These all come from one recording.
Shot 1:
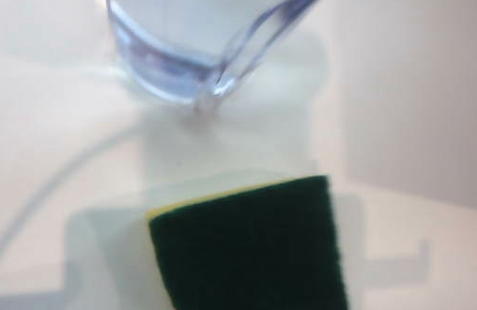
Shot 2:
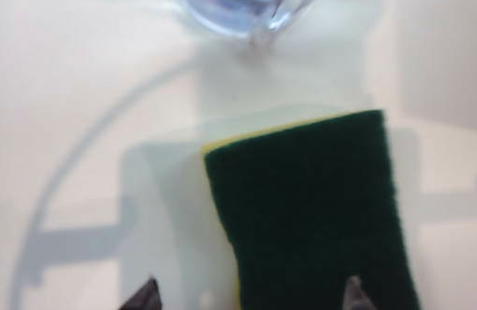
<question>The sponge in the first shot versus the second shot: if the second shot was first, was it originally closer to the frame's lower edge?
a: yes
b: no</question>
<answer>b</answer>
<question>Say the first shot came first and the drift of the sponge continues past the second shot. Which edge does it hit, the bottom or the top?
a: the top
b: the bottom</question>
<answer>a</answer>
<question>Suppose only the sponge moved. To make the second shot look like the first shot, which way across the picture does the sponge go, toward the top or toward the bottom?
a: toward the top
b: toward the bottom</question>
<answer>b</answer>
